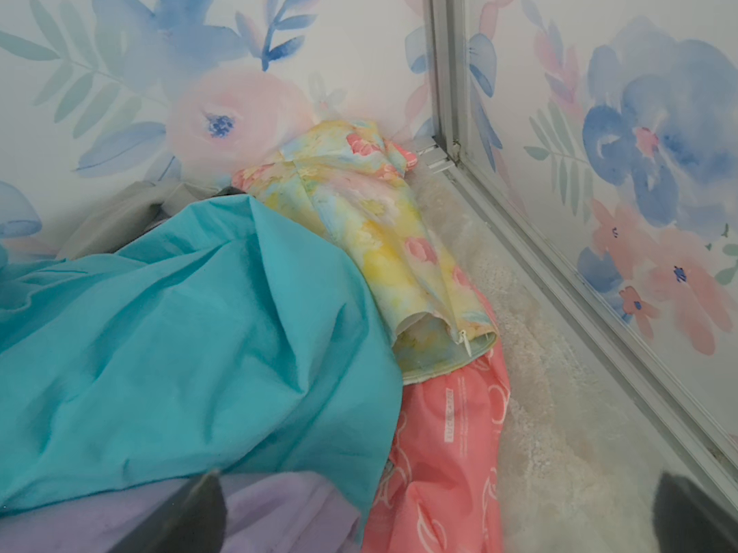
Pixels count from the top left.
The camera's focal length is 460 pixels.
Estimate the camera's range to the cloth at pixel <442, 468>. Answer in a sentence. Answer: The cloth at pixel <442, 468> lies at roughly 284 millimetres from the camera.
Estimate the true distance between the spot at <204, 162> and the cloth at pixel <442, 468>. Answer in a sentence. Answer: Measured point to point, the spot at <204, 162> and the cloth at pixel <442, 468> are 388 millimetres apart.
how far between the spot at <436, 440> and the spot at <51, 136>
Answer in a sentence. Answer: Measured in 3D, the distance from the spot at <436, 440> to the spot at <51, 136> is 417 millimetres.
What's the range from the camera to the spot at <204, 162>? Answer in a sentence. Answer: In this image, the depth of the spot at <204, 162> is roughly 516 millimetres.
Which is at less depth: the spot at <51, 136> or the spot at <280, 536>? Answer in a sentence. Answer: Comparing how far the spot at <51, 136> and the spot at <280, 536> are from the camera, the nearer is the spot at <280, 536>.
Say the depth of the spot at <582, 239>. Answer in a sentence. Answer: The spot at <582, 239> lies at roughly 429 millimetres from the camera.
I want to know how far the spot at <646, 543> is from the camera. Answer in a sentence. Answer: The camera sees the spot at <646, 543> at a depth of 278 millimetres.
